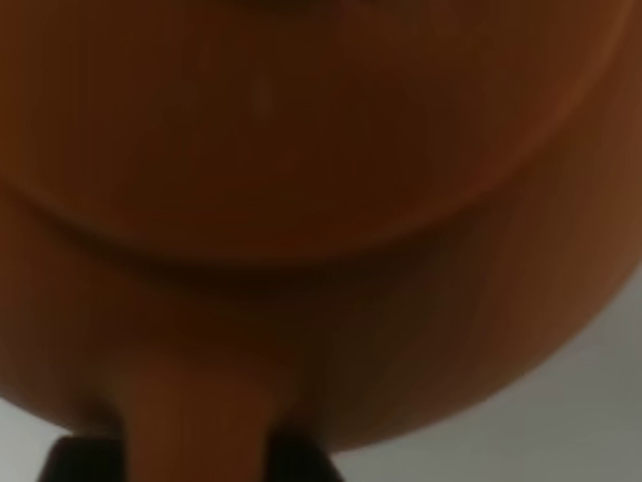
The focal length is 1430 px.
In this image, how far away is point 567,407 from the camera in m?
0.234

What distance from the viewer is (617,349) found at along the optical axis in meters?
0.226

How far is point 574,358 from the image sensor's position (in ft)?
0.755

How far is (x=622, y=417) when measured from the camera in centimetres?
22.9
